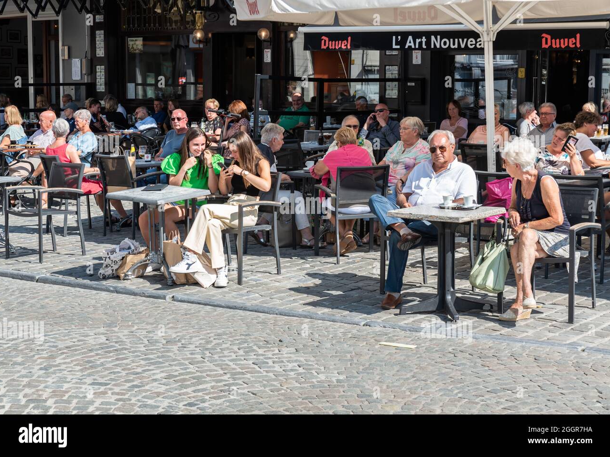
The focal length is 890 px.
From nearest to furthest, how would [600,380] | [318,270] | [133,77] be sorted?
[600,380], [318,270], [133,77]

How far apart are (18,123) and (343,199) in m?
7.48

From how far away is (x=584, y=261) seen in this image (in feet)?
29.0

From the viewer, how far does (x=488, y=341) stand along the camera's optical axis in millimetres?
6136

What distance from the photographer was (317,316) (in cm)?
682

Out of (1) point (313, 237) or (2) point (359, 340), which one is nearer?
(2) point (359, 340)

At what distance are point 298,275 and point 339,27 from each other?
5457 mm

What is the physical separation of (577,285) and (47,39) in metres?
17.2

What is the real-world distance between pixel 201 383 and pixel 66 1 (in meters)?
16.4

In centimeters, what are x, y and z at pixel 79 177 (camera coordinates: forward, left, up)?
(944, 238, 54)

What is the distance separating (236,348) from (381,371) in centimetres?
106

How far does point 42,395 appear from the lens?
16.2 feet

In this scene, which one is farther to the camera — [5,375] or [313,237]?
[313,237]

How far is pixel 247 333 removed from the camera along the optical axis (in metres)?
6.36

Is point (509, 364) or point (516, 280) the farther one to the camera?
point (516, 280)

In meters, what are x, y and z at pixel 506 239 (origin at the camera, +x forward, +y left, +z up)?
(7.10, -1.60, -0.09)

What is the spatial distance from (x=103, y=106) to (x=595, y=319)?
14916 mm

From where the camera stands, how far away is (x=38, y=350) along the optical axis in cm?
587

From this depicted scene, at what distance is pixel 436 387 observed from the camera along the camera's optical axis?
16.8 feet

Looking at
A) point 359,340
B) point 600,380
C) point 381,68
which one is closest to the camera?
point 600,380

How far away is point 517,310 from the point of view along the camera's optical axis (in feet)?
21.6

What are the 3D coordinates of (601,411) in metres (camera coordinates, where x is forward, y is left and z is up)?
(4.67, -1.55, -0.96)

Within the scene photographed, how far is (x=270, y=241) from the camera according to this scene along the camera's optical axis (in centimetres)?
979
